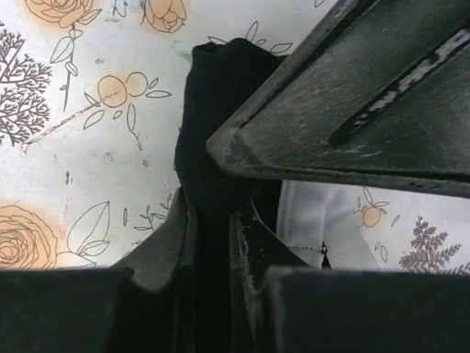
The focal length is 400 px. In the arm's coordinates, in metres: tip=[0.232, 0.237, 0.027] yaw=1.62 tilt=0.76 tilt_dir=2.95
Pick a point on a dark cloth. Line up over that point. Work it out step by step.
Dark cloth: at (233, 65)
Going straight down, the gripper lands at: (202, 182)
Error right in the picture: about 0.006 m
Error up in the picture: about 0.049 m
Picture right, in the arm's axes = (cos(yaw), sin(yaw)) = (cos(1.62), sin(1.62)) = (-0.049, 0.999)
Picture up, in the arm's axes = (-sin(yaw), cos(yaw)) = (-0.999, -0.049)
Move = error right * picture right + error up * picture up = 0.006 * (-0.049, 0.999) + 0.049 * (-0.999, -0.049) = (-0.049, 0.004) m
New position = tip + move = (0.232, 0.237) + (-0.049, 0.004) = (0.183, 0.241) m
Length of the move = sqrt((-0.049)^2 + 0.004^2) = 0.049 m
Lined up to begin with (within 0.02 m)? 0.049 >= 0.02, so no
